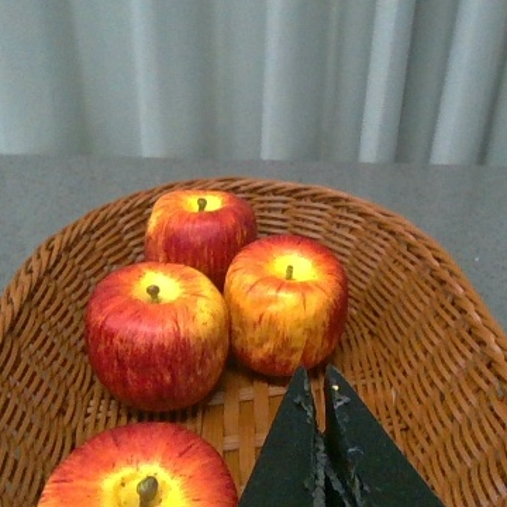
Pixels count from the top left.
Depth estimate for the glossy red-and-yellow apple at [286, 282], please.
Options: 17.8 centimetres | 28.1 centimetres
28.1 centimetres

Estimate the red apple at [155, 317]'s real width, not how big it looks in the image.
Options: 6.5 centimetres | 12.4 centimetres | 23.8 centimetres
6.5 centimetres

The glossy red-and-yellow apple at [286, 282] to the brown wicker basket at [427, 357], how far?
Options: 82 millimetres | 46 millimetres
82 millimetres

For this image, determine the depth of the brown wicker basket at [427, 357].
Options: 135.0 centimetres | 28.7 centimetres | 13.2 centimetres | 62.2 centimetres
28.7 centimetres

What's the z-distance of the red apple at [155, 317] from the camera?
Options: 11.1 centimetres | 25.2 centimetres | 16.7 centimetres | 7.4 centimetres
25.2 centimetres

